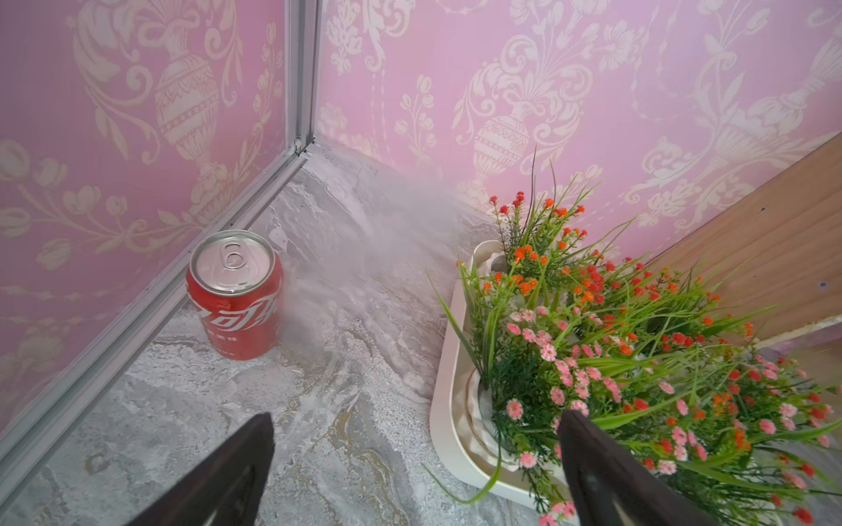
(1) Before I go further, how long is the red cola can? Answer in inches.
Solution: 4.5 inches.
(2) How far does the red cola can lie from the point of view of this shot? Answer in inches.
Solution: 8.0 inches.
(3) Compute the depth of the pink blossoms in camera coordinates. Answer in inches.
Solution: 7.8 inches.
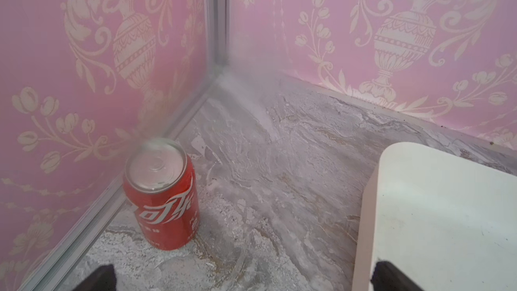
(4) How far does the red cola can lie from the point of view of this shot? Answer in inches.
Solution: 8.7 inches.
(5) Compute the depth of the box in camera coordinates. Answer in inches.
Solution: 12.8 inches.
